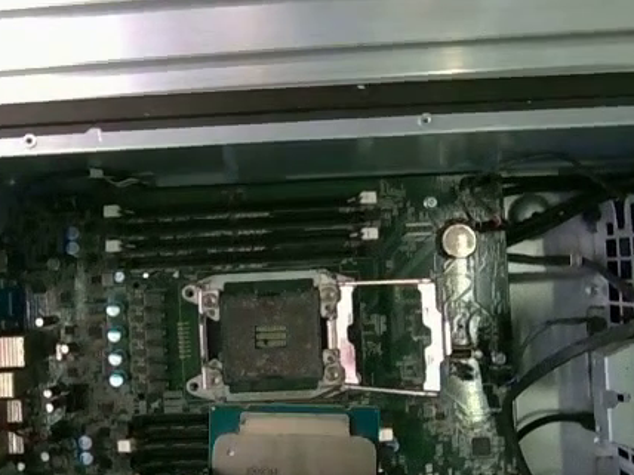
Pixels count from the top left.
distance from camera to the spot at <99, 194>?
333 millimeters
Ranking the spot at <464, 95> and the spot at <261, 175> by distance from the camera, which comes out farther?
The spot at <261, 175>
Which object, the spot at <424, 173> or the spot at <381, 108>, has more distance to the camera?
The spot at <424, 173>
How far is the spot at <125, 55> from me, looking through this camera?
372 millimeters
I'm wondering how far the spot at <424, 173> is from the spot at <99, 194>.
192 millimeters
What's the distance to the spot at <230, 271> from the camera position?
347 millimeters
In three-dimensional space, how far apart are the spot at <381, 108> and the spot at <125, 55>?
231 millimeters
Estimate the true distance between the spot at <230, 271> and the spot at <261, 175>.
63 millimeters
